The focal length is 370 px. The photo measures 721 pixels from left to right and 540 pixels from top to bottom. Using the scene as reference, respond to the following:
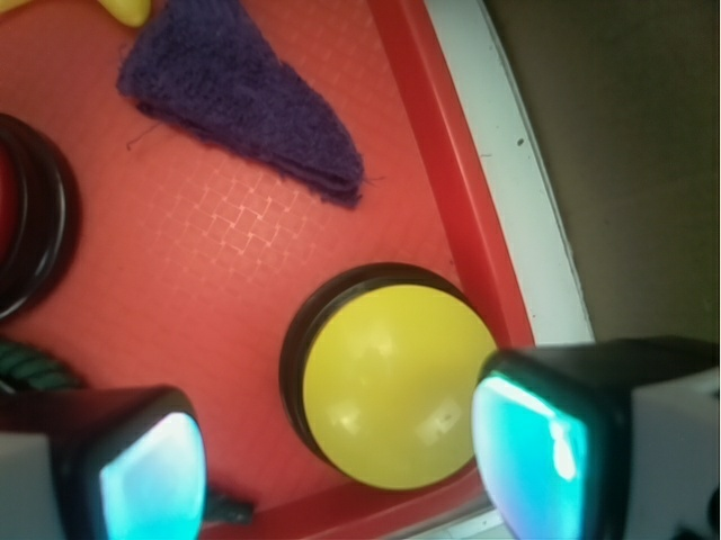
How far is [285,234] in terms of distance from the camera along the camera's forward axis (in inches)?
5.92

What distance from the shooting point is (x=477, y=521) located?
0.152 meters

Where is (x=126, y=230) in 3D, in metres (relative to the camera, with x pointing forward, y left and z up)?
(0.143, 0.085, 0.018)

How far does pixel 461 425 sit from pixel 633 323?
0.094 m

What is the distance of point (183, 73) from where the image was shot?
130 mm

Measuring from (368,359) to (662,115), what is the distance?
130 millimetres

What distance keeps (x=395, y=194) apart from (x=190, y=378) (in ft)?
0.368

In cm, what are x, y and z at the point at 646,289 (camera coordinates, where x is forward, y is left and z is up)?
(14.2, -12.3, -0.6)

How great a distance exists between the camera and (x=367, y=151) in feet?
0.508

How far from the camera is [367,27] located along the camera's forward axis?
0.156m

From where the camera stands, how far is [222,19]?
13.4cm

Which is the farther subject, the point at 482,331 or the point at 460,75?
the point at 460,75

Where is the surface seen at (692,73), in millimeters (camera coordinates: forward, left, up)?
(100, -110, 63)

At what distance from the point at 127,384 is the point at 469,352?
0.130 m

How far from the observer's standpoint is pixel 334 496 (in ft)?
0.489

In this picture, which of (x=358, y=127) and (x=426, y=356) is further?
(x=358, y=127)

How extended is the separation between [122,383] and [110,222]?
6.4cm

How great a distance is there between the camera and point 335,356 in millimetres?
120

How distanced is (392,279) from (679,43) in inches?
4.73

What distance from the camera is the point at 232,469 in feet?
0.483
